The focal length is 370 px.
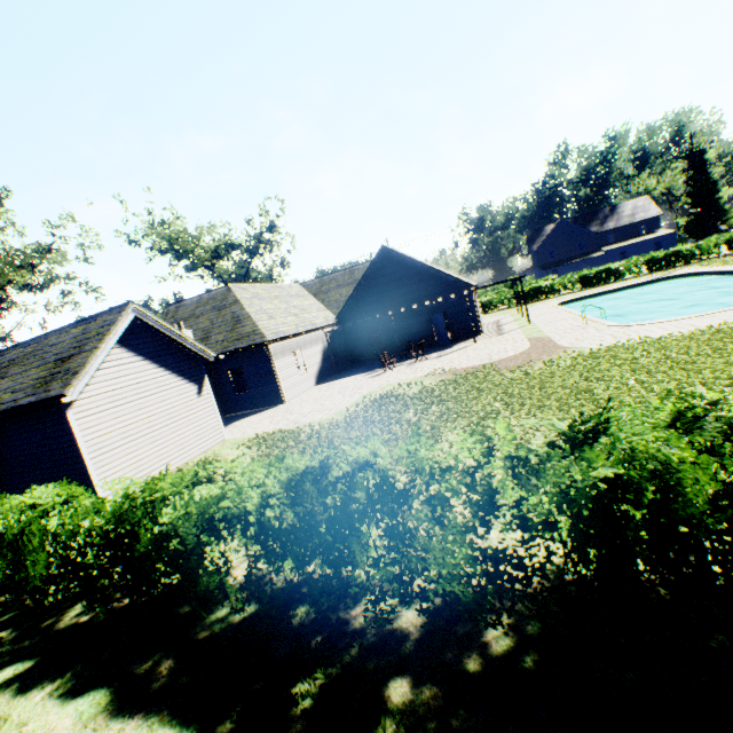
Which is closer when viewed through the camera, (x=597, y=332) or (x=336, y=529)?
(x=336, y=529)

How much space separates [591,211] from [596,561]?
9596 centimetres

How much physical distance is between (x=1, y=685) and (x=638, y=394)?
11.7 metres

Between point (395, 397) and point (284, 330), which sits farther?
point (284, 330)

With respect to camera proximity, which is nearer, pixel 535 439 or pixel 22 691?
pixel 22 691

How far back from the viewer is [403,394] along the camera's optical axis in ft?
46.8

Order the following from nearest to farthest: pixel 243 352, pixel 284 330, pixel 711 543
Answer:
pixel 711 543 < pixel 243 352 < pixel 284 330

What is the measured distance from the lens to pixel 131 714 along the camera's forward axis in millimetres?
3717

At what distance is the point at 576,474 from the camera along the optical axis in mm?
3066

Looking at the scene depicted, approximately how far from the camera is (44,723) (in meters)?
3.84

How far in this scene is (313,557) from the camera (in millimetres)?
4090

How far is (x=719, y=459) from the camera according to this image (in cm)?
290

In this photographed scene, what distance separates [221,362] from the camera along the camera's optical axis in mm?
20375

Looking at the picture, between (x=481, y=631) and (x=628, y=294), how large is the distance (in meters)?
36.2

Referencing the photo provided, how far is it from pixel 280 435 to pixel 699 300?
110ft

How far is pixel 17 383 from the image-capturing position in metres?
11.4

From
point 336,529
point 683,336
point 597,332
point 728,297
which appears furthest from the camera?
point 728,297

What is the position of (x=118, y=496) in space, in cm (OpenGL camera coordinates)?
(-376, -197, -556)

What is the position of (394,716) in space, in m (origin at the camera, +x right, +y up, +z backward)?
(0.24, -2.96, -3.10)

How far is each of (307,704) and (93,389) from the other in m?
10.7

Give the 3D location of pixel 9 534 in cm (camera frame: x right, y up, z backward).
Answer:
(-566, -266, -581)

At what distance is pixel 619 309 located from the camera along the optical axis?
3197cm

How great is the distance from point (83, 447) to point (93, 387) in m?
1.72
